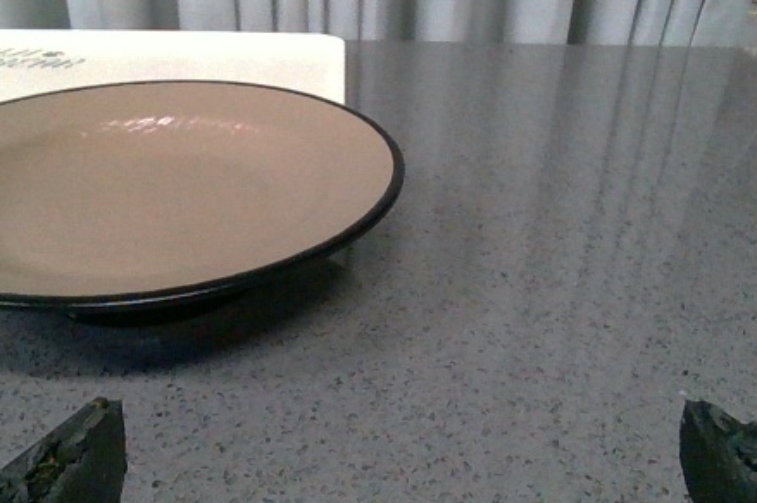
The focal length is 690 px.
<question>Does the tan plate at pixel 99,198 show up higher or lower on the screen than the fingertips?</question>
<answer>higher</answer>
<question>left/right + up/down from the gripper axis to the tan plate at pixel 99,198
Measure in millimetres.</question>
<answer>117 left, 63 down</answer>
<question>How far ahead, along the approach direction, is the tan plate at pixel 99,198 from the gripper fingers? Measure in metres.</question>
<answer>0.215</answer>
